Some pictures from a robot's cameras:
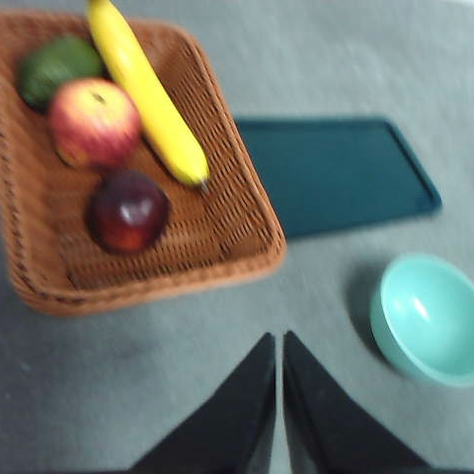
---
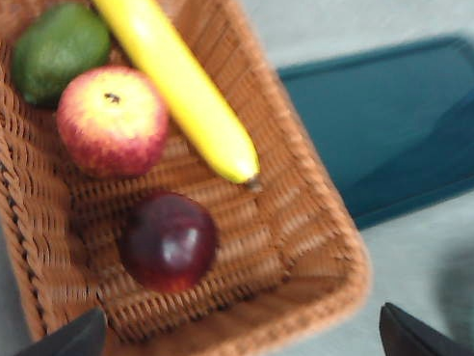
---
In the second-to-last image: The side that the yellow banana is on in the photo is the left.
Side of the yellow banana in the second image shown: left.
